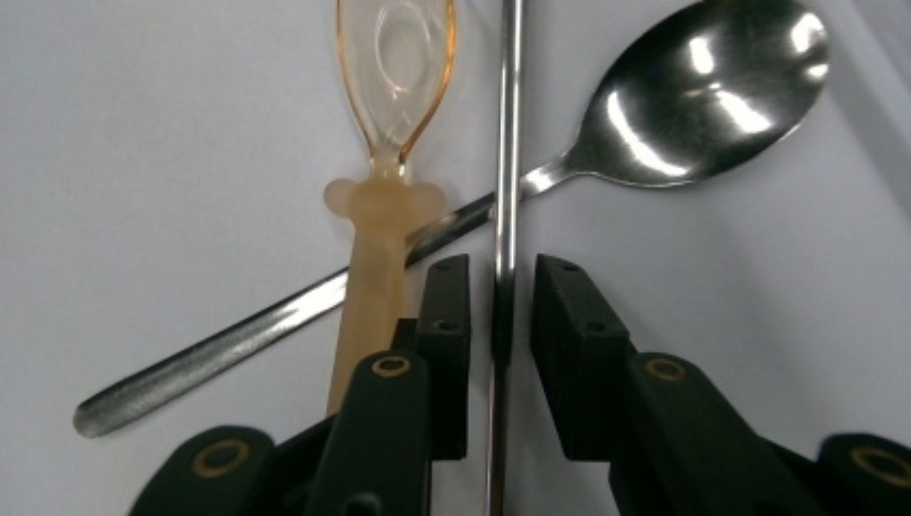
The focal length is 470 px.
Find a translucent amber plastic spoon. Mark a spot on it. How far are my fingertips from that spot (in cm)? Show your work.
Where the fingertips would meet: pixel (492, 285), depth ~ 11.2 cm
Translucent amber plastic spoon: pixel (396, 33), depth ~ 11.2 cm
Forward = object depth - fingertip depth = 11.2 - 11.2 = 0.0 cm
Right of the fingertips ~ -2.3 cm
Down from the fingertips ~ -6.1 cm
Straight-line distance = sqrt(forward**2 + right**2 + down**2) = sqrt(0.0**2 + (-2.3)**2 + (-6.1)**2) = 6.5 cm
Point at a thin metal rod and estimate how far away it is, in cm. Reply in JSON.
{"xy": [510, 72], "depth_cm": 10.8}
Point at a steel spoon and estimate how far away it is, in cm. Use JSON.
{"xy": [707, 91], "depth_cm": 10.0}
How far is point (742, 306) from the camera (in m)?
0.111
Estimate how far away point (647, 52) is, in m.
0.102
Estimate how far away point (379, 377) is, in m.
0.065
